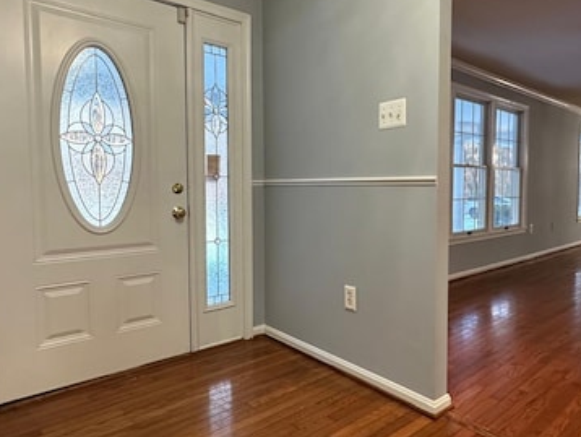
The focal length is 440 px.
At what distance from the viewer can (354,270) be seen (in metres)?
2.30

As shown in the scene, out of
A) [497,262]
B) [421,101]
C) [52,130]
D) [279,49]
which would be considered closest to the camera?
[421,101]

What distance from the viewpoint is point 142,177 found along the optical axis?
96.6 inches

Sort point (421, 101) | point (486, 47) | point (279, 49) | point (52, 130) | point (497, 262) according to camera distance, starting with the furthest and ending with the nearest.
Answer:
point (497, 262) → point (486, 47) → point (279, 49) → point (52, 130) → point (421, 101)

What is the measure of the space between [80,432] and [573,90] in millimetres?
6303

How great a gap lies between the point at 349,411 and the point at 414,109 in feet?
4.59

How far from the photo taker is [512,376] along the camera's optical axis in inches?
88.5

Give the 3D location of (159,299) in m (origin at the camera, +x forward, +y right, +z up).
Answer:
(2.58, -0.71, -0.45)

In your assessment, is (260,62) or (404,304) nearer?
(404,304)

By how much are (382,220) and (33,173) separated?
1.65 m

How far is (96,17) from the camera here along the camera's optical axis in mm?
2293

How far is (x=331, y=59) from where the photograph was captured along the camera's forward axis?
2334mm

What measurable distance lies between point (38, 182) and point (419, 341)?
6.31 ft

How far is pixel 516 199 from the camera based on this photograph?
17.8ft

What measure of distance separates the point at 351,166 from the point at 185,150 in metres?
0.96

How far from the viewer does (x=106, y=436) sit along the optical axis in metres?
1.91

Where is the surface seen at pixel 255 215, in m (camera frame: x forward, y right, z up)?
(2.94, -0.21, 0.02)

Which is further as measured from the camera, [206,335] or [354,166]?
[206,335]

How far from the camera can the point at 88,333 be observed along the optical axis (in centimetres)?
238

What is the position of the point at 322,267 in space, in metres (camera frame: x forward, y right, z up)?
(2.52, 0.20, -0.28)

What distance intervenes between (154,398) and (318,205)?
127cm

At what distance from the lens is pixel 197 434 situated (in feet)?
6.16

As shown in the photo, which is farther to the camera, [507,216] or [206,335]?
[507,216]
